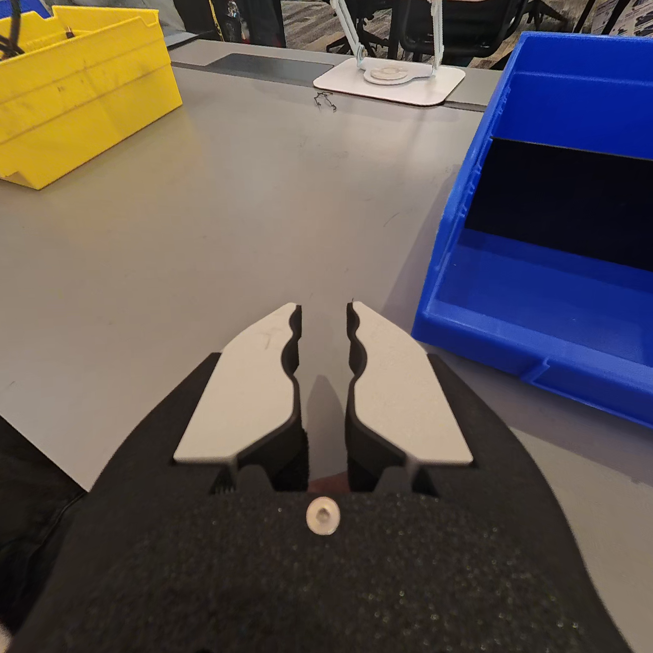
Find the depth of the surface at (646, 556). It's about 12.8 cm away.
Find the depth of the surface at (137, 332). It's about 21.1 cm away.
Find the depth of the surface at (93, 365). It's about 19.7 cm away.
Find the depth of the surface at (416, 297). It's about 21.8 cm away.
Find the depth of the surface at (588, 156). It's about 17.7 cm away.
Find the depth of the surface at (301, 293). It's about 22.6 cm away.
